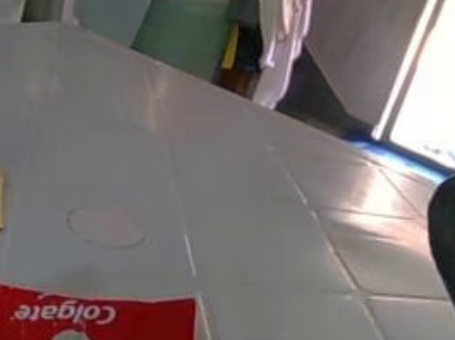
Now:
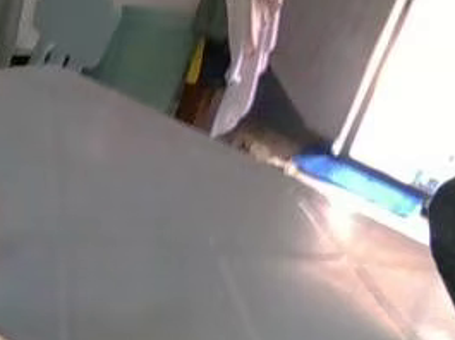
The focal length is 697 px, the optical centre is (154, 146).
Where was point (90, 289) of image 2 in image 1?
[51, 145]
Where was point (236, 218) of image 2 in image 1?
[189, 120]
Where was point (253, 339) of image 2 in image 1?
[172, 182]
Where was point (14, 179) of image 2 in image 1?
[10, 85]
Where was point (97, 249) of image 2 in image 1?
[64, 127]
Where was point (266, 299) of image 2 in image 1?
[194, 164]
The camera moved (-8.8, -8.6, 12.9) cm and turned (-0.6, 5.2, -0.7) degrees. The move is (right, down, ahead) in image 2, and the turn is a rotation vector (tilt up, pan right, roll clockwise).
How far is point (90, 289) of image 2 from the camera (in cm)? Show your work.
Match in image 1: (51, 145)
Lens distortion: small
Without the rotation = (51, 145) rotated by (0.6, -5.2, 0.7) degrees = (-15, 136)
Shift in y = 136 − 289 = -153 px
Pixels from centre = 136 − 146 = -10 px
Depth = (focal length × move down − pixels from centre × move ahead) / shift = (697 × (-8.6) − (-10) × 12.9) / (-153) = (-5994.2 − (-129)) / (-153) = -5865.2 / (-153) = 38.3 cm
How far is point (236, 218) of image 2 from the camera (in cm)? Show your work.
Match in image 1: (189, 120)
Lens distortion: small
Without the rotation = (189, 120) rotated by (0.6, -5.2, 0.7) degrees = (126, 113)
Shift in x = 126 − 236 = -110 px
Pixels from centre = 126 − 154 = -28 px
Depth = (focal length × move right − pixels from centre × move ahead) / shift = (697 × (-8.8) − (-28) × 12.9) / (-110) = (-6133.6 − (-361.2)) / (-110) = -5772.4 / (-110) = 52.5 cm
